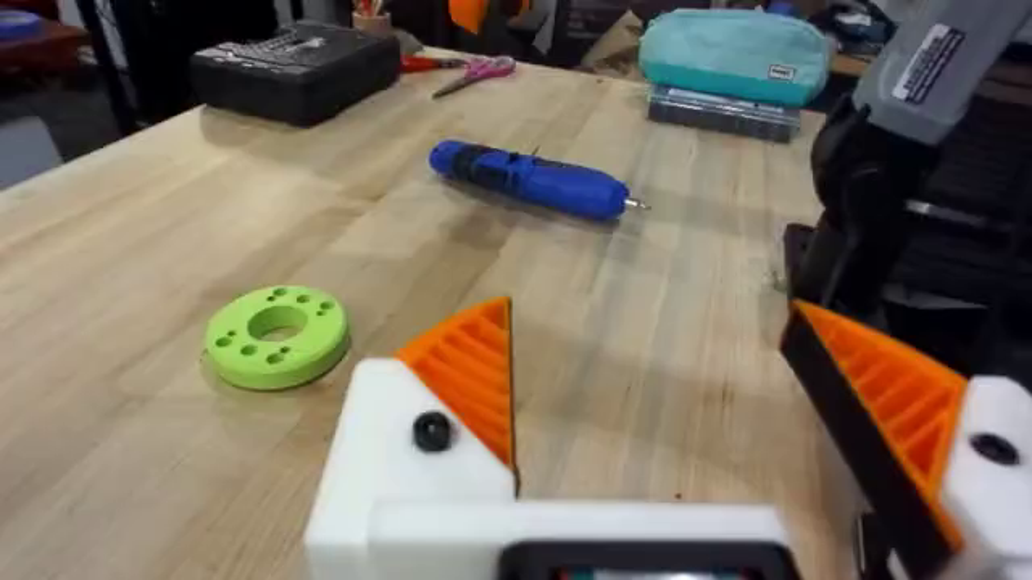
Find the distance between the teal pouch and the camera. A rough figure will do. 74 cm
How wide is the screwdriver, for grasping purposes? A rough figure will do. 5 cm
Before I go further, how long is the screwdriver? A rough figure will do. 22 cm
